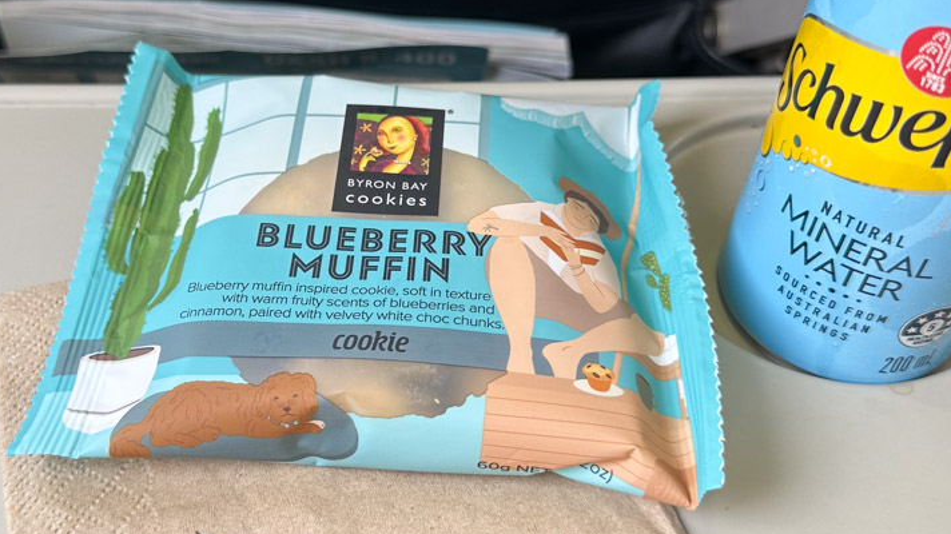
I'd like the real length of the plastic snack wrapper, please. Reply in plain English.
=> 125 mm end to end.
